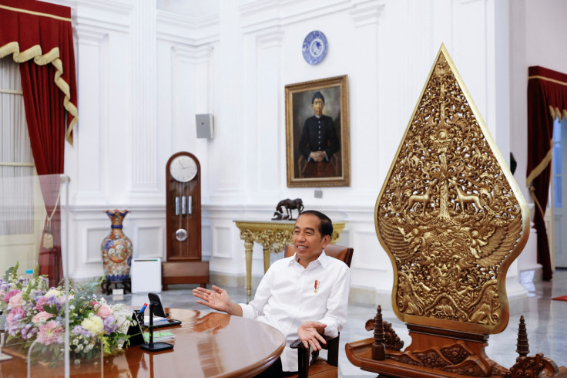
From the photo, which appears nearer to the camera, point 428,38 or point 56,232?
point 56,232

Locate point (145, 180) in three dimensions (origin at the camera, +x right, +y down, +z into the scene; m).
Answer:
(-1.88, -0.12, 8.25)

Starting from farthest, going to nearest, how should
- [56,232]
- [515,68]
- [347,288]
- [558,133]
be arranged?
1. [558,133]
2. [515,68]
3. [347,288]
4. [56,232]

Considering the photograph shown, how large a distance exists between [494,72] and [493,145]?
3198 millimetres

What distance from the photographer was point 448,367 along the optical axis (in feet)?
9.51

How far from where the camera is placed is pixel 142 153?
27.0 ft

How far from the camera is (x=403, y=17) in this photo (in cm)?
642

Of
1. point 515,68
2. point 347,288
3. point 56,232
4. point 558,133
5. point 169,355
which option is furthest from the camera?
point 558,133

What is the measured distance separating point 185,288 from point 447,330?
5628 mm

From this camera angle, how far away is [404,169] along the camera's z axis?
10.5 ft

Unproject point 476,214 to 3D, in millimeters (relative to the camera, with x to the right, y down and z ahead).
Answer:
(924, 120, 2889)

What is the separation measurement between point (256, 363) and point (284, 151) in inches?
235

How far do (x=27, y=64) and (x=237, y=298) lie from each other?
377 centimetres

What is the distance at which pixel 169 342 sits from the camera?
2.22 m

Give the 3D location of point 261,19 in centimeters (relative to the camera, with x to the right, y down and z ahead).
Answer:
(-29, -224, 799)

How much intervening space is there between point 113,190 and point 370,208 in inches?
138

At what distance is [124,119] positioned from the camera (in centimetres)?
818

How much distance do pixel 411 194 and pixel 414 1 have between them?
3.77 metres

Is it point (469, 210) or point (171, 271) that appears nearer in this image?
point (469, 210)

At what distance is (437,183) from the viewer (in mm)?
3051

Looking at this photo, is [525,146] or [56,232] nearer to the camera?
[56,232]

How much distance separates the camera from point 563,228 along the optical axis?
1030 centimetres

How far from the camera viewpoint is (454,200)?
2.97 meters
